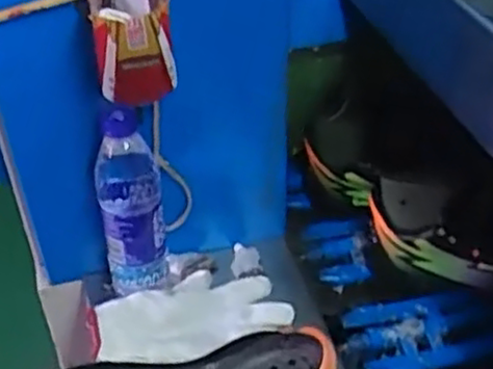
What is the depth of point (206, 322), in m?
0.737
